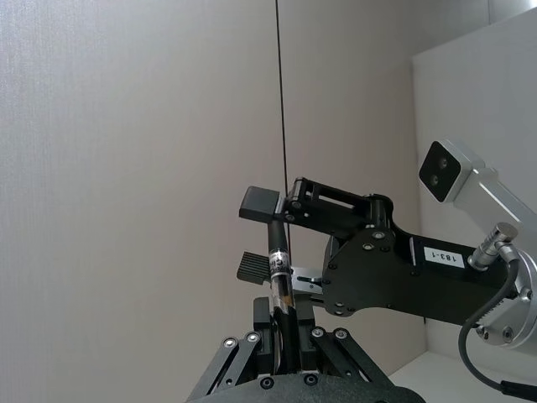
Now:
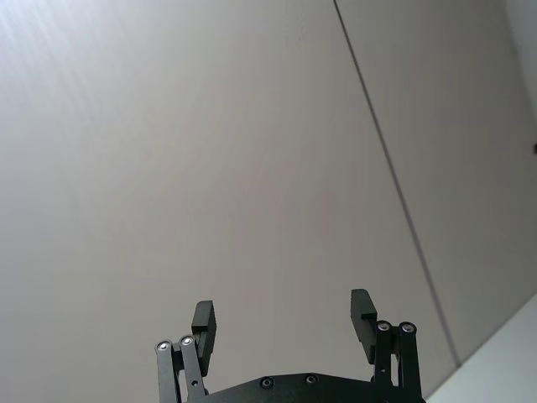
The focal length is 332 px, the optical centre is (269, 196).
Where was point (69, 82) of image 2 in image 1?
out of view
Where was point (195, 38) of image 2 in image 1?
[127, 14]
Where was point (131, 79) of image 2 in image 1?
[36, 16]
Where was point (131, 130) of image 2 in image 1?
[13, 64]
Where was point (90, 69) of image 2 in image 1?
out of view
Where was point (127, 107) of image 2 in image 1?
[20, 40]
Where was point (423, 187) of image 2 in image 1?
[310, 239]
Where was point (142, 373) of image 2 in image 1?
out of view
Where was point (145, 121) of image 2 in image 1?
[35, 63]
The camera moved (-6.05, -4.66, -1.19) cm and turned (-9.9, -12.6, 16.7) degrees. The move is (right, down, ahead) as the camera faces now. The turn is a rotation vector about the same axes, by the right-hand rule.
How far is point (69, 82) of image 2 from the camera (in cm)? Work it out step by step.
Match in image 1: out of view, so can't triangulate
Depth by eye ≈ 34.0 cm
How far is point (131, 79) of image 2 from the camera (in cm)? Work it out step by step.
Match in image 1: (36, 16)
Lens distortion: small
Without the rotation = (36, 16) rotated by (9.9, 12.6, -16.7) degrees = (71, 31)
Disparity in x = 71 - 131 = -60 px
Pixels from centre = 71 - 269 = -198 px
Depth = (focal length × move right - pixels from centre × move ahead) / disparity = (332 × (-6.05) - (-198) × (-1.19)) / (-60) = (-2008.6 - 235.62) / (-60) = -2244.22 / (-60) = 37.4 cm
